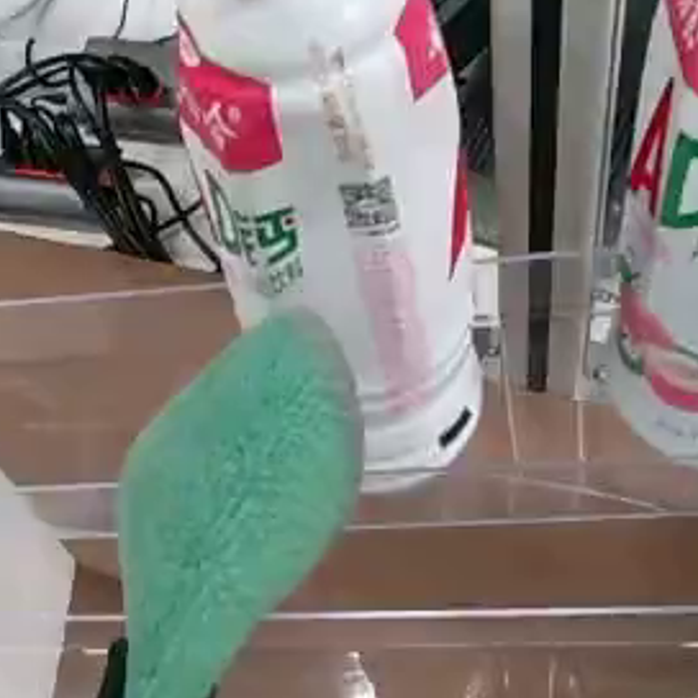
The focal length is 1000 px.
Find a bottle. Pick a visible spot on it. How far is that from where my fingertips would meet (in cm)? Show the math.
Where the fingertips would meet: at (169, 686), depth: about 15.6 cm
Bottle: at (319, 116), depth: about 19.1 cm
Ahead = object depth - fingertip depth = 19.1 - 15.6 = 3.5 cm
Right of the fingertips: about 2.7 cm
Down from the fingertips: about -9.7 cm
Distance = sqrt(ahead^2 + right^2 + down^2) = sqrt(3.5^2 + 2.7^2 + (-9.7)^2) = 10.7 cm
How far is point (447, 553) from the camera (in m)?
0.482
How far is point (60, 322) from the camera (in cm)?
34.9
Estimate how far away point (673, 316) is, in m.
0.239
